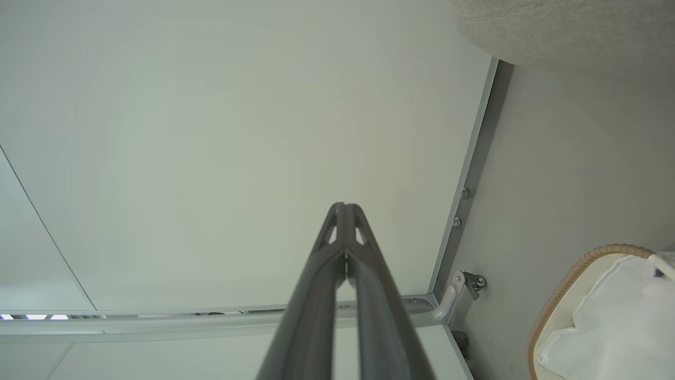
**Does point x=392, y=34 lie beyond 12 inches of the camera? Answer yes or no.**
Yes

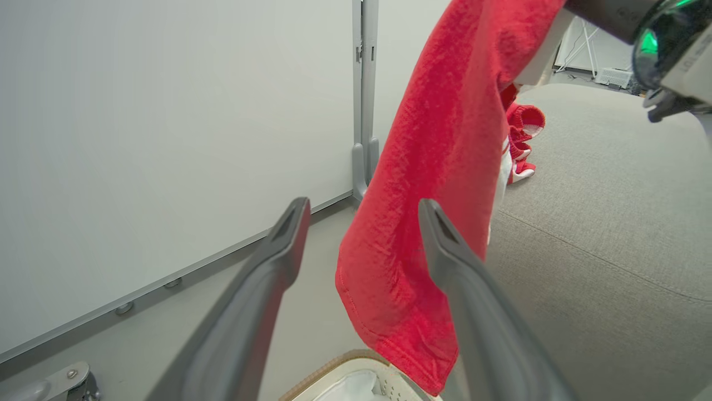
**Does point x=352, y=101 lie beyond 21 inches of the camera? Answer yes or no.**
Yes

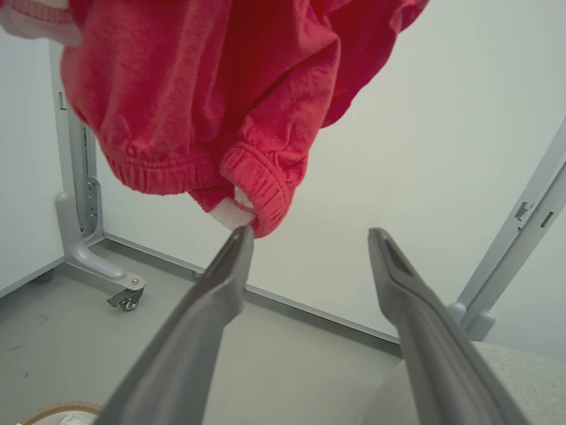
**Does point x=96, y=359 lie beyond 50 inches of the camera? Answer yes or no.**
No

